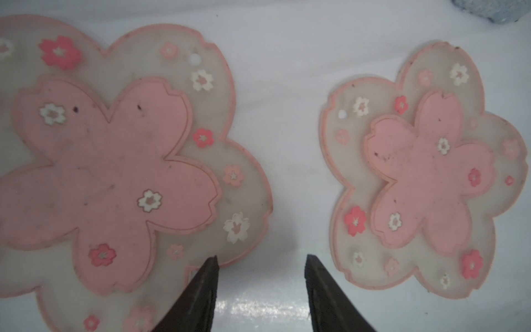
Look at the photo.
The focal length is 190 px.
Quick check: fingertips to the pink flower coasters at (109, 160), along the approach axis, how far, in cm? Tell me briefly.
The approach-axis offset between the TCP and the pink flower coasters at (109, 160) is 1.8 cm.
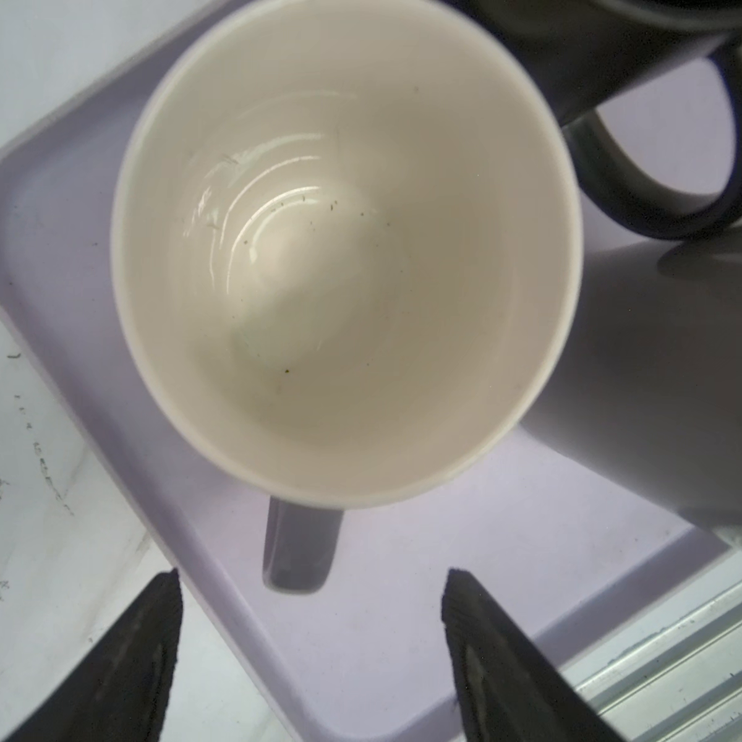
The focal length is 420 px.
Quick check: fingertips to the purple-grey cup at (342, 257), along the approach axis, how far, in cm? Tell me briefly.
The approach-axis offset between the TCP and the purple-grey cup at (342, 257) is 8.8 cm.
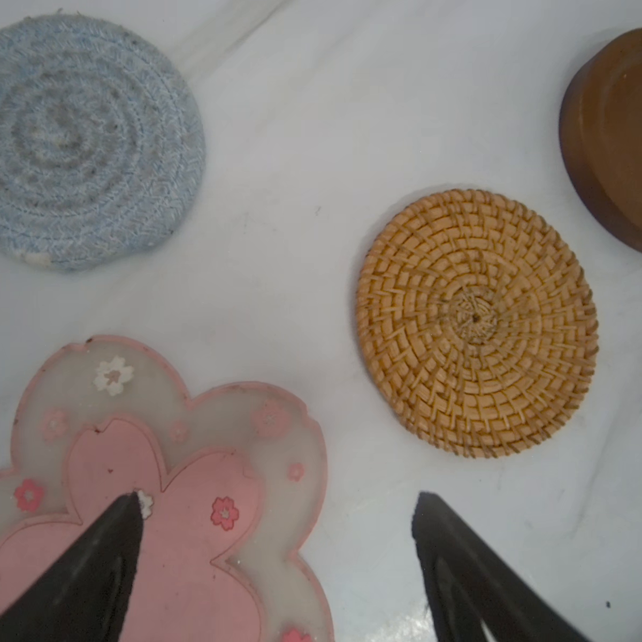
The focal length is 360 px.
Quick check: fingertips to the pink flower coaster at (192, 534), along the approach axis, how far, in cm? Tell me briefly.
The approach-axis offset between the TCP and the pink flower coaster at (192, 534) is 2.2 cm.
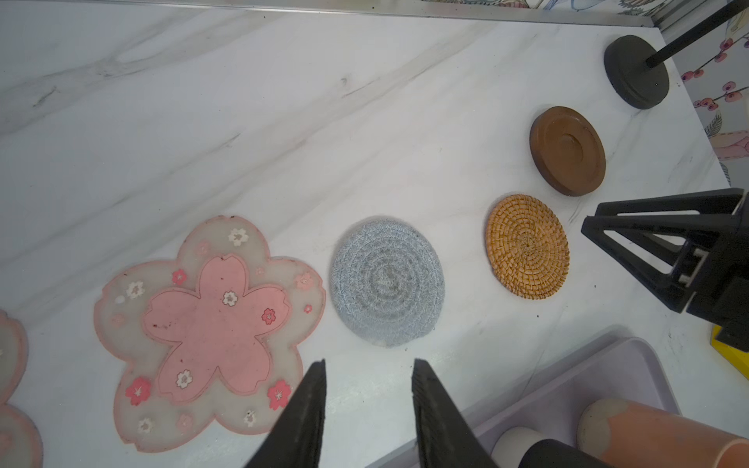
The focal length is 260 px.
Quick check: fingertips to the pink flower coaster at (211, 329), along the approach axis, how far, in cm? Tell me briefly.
The approach-axis offset between the TCP and the pink flower coaster at (211, 329) is 8.0 cm.
